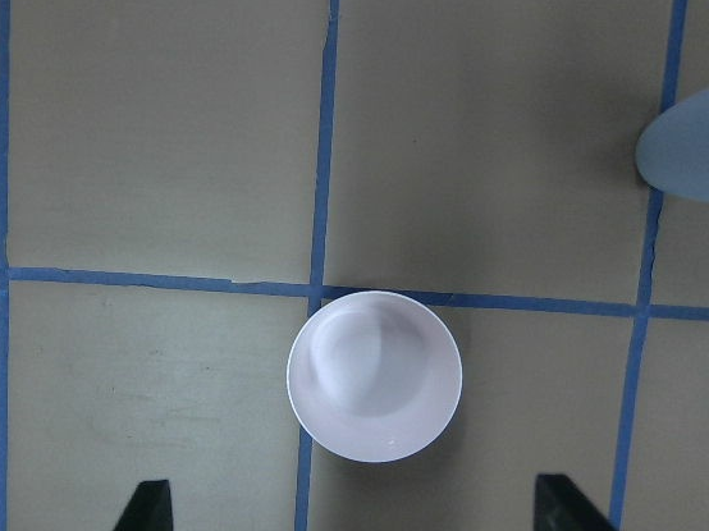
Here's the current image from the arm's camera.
Say whether the arm needs to shift left or right to align with the pink bowl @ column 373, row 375.

Right, judging by the image.

How much further along its pointing direction must the tool tip go to reach the level of the pink bowl?

Still 11.2 in.

